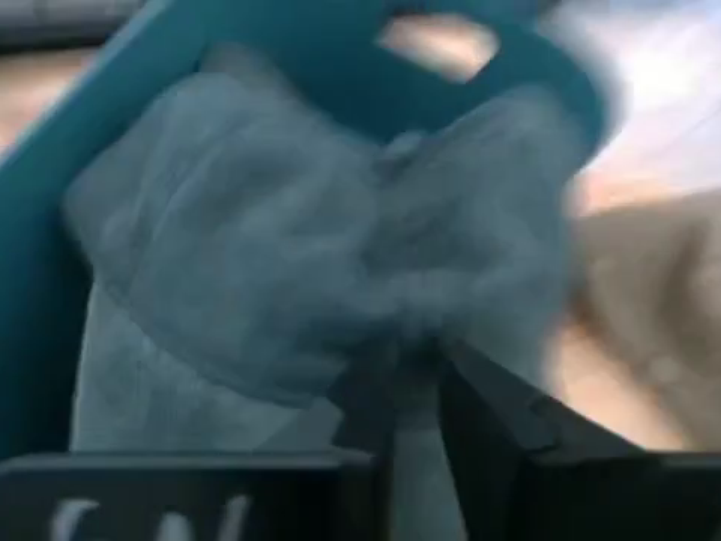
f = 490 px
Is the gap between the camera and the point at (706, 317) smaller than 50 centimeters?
Yep.
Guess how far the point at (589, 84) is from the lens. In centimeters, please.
22.0 centimeters.
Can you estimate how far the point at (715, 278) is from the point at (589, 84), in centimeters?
13.7 centimeters.
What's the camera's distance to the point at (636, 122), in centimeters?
40.5 centimeters.
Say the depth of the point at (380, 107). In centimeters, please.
27.6 centimeters.
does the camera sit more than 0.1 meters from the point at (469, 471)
Nope.
